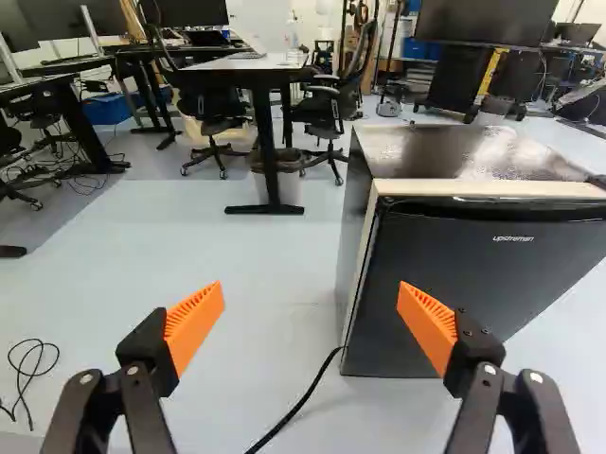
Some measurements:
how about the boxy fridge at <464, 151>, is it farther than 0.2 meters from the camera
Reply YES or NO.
YES.
